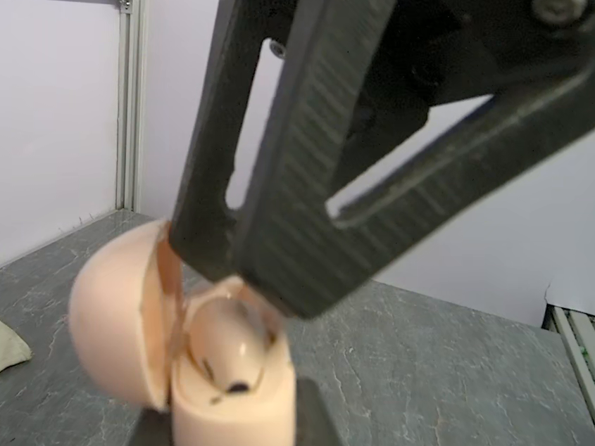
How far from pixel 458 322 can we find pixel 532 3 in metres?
0.642

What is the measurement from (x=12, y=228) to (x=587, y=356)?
2.566 ft

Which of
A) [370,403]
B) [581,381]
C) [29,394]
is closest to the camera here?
[29,394]

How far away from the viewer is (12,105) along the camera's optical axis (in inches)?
24.19

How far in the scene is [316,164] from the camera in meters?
0.068

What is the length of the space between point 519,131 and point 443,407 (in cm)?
49.9

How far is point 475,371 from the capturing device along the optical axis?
0.598m

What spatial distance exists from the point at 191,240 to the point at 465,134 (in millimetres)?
54

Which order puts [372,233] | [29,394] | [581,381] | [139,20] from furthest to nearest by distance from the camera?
1. [139,20]
2. [581,381]
3. [29,394]
4. [372,233]

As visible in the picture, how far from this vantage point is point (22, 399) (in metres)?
0.435

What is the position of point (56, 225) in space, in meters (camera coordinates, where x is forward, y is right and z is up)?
(0.753, -0.404, -0.004)

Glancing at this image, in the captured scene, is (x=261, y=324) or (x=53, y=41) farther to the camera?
(x=53, y=41)

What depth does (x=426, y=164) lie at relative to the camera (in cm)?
7.8

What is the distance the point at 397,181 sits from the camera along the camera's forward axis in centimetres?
7.7

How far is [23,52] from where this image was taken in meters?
0.609

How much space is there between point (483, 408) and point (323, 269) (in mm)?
530

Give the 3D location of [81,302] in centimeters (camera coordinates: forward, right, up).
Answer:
(7.7, -3.6, -1.2)

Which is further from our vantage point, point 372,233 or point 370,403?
point 370,403

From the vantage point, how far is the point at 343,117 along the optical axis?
0.223 feet

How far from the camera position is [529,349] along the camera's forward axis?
0.655 m

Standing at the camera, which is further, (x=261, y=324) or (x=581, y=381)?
(x=581, y=381)

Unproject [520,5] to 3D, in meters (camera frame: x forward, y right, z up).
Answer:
(0.081, 0.036, 0.034)
